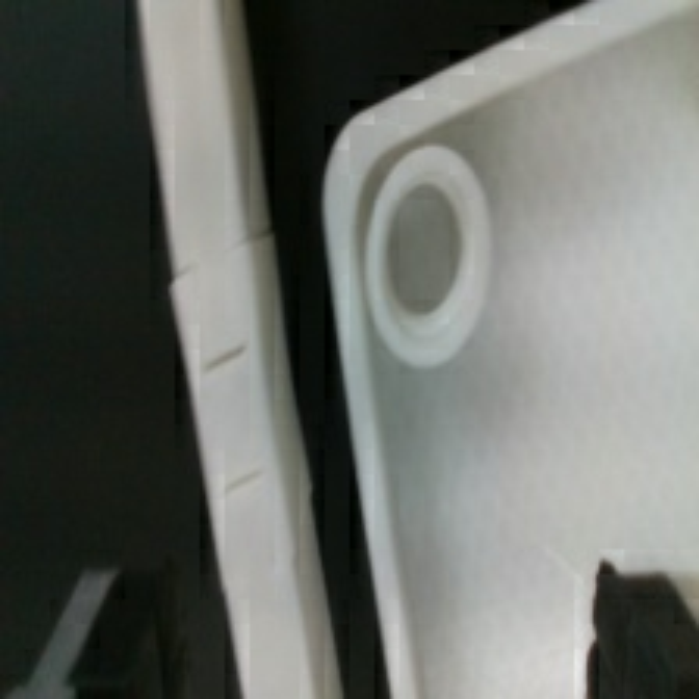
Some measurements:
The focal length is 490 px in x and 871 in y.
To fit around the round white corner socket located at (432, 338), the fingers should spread 3.2 centimeters.
